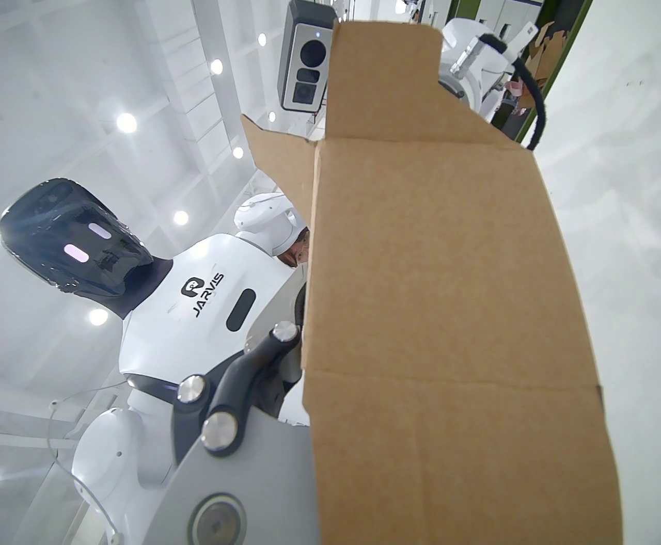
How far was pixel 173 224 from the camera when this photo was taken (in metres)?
4.390

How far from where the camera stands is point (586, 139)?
31.6 centimetres

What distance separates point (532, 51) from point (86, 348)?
17.507 ft

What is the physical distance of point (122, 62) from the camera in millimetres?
3210

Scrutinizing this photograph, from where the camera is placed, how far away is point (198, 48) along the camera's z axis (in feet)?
12.832

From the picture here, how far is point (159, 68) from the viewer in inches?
143.30

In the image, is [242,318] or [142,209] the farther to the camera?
[142,209]

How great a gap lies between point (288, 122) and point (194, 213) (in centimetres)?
336.1

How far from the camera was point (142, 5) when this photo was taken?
3.027m

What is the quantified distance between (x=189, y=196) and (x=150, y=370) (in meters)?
4.974

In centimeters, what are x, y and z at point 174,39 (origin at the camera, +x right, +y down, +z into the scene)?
(-235.4, -340.3, 354.3)

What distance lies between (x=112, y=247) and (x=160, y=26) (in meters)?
4.938

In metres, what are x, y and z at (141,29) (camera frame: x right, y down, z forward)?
(-2.692, -3.362, 3.244)

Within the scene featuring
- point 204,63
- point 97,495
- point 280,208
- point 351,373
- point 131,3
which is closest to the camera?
point 351,373

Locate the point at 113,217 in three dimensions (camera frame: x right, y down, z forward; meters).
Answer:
(-0.385, -0.076, 0.428)

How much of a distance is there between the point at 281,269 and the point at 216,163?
5209 millimetres

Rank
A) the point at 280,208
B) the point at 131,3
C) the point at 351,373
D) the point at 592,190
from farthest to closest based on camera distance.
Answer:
the point at 131,3 > the point at 280,208 > the point at 592,190 > the point at 351,373

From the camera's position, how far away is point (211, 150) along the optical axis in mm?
4657

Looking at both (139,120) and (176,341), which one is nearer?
(176,341)

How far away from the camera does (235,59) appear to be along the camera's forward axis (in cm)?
437.7

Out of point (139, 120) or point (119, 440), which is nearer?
point (119, 440)

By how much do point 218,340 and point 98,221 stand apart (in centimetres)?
30.3

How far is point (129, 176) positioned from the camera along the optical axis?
3715 millimetres
